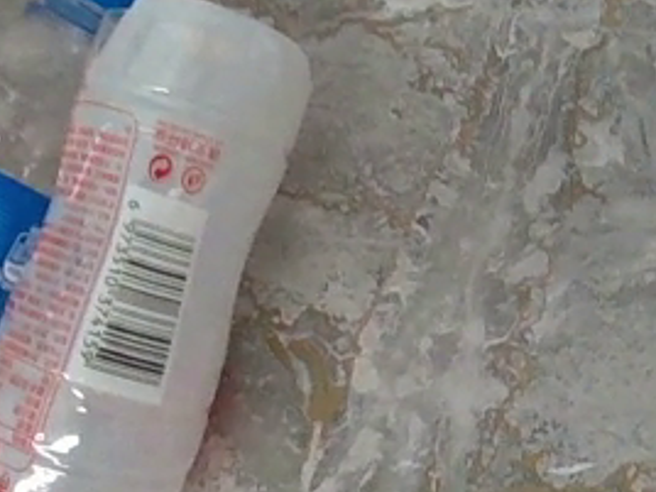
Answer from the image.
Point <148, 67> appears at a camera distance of 217 mm.
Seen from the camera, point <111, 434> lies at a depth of 213 mm.
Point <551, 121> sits 248 mm from the camera.
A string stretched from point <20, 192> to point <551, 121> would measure 138 mm.
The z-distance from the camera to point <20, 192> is 244 mm.
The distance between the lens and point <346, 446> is 242 mm.
